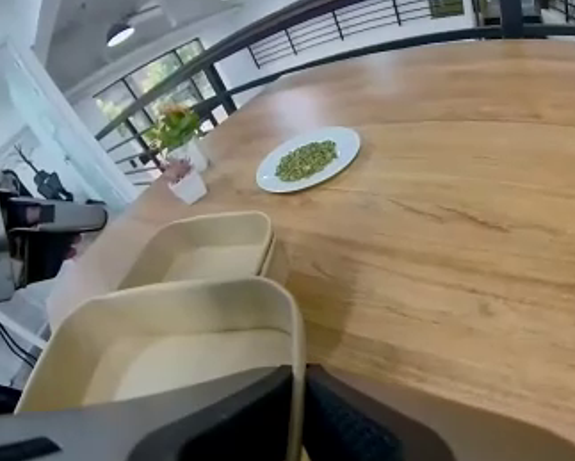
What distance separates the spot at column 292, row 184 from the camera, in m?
0.338 metres

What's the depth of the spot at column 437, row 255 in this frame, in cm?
19.1 centimetres

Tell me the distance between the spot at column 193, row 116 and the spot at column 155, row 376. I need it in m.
0.464 metres

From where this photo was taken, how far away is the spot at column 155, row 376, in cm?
15.5 centimetres

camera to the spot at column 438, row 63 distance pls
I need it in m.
0.465 metres

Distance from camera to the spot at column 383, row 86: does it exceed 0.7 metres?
no

